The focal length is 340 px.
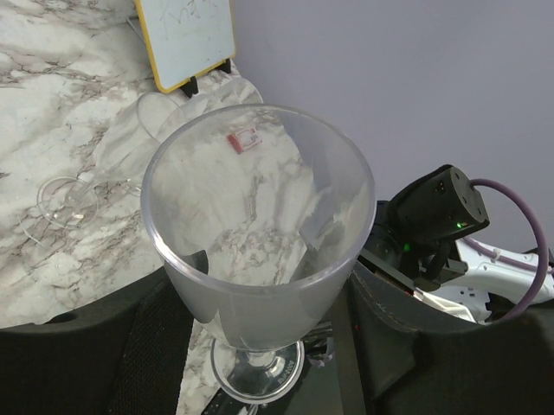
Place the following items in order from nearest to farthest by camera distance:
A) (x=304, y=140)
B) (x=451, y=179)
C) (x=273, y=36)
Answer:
(x=304, y=140) < (x=451, y=179) < (x=273, y=36)

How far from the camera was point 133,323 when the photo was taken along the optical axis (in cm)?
7.6

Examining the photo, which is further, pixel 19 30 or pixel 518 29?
pixel 518 29

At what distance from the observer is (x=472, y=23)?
0.609 meters

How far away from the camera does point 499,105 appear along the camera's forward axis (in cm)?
63.8

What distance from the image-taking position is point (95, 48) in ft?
1.682

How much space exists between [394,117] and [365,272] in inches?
27.72

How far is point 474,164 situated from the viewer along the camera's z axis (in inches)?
27.69

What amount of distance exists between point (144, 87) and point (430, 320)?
0.601 metres

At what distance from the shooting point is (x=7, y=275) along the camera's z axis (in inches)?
13.39

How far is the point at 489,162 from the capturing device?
68.9cm

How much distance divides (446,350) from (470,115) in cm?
74.8

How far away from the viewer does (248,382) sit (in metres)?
0.238

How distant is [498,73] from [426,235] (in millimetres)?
486

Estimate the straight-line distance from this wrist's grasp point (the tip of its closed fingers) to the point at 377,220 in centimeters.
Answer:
22.7

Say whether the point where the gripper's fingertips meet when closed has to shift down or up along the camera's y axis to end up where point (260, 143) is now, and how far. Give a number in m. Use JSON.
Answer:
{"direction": "up", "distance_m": 0.040}

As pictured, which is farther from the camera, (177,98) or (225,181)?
(177,98)

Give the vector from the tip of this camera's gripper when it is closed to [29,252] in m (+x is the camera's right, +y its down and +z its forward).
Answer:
(-0.262, 0.025, 0.212)

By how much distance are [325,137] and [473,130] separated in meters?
0.701

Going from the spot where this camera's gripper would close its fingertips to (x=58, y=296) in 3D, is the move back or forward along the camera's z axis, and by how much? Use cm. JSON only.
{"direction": "forward", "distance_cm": 21.9}

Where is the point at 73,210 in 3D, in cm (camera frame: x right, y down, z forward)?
(-25.2, -0.2, 41.0)

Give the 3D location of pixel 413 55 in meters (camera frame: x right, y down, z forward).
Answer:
(0.266, -0.313, 0.673)

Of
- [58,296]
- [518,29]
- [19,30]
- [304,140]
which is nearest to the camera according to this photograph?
[304,140]

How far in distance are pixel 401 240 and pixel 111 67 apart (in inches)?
19.58

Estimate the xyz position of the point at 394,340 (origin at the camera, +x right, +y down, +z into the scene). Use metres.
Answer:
(0.021, 0.023, 0.061)

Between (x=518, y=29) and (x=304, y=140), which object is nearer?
(x=304, y=140)

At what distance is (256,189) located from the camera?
0.122 metres
